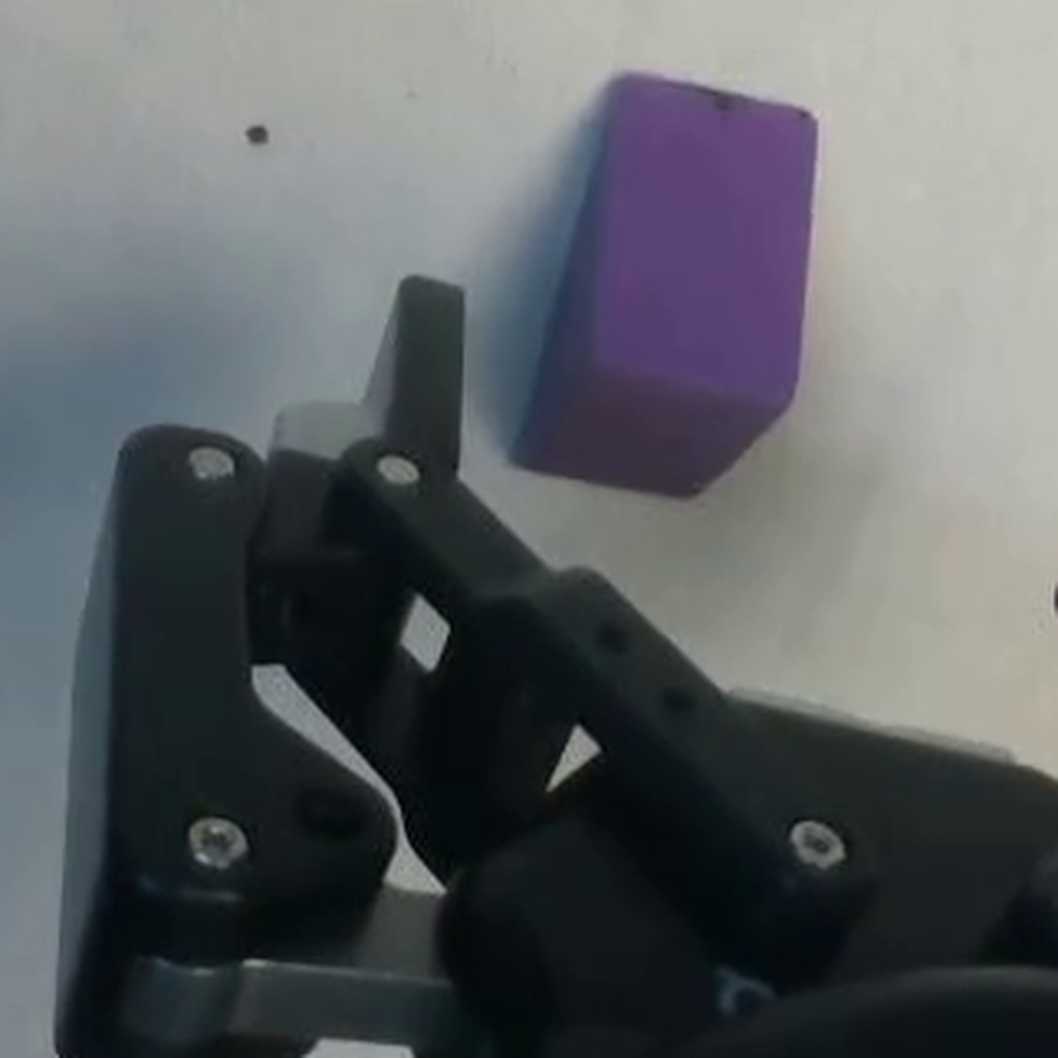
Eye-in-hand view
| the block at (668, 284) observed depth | 26 cm |
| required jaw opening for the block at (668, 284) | 3 cm |
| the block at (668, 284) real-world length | 6 cm |
